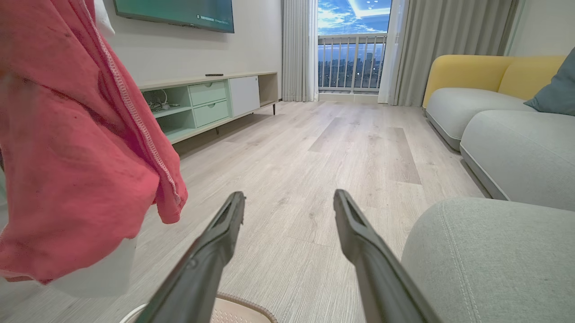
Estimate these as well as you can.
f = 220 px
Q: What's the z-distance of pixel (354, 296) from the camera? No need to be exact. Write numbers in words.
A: Sixty-one centimetres.
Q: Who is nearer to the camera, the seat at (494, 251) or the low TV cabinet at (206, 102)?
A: The seat.
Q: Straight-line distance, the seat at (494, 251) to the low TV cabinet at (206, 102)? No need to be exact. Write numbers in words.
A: One hundred sixty-eight centimetres.
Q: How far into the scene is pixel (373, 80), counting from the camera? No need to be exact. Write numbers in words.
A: Three hundred forty-two centimetres.
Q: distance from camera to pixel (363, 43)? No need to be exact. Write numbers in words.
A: Three hundred twenty-eight centimetres.
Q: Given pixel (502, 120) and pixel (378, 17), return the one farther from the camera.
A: Pixel (378, 17).
